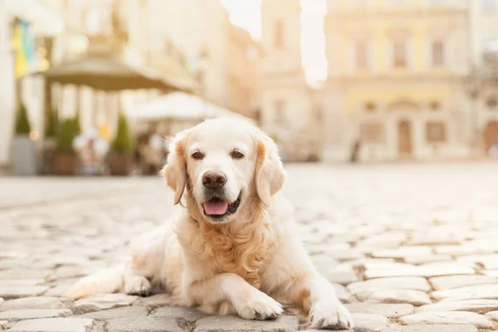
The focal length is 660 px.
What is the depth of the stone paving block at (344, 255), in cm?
488.3
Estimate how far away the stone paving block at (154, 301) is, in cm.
352.2
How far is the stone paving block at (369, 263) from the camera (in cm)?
450.8
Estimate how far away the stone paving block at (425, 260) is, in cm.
454.3
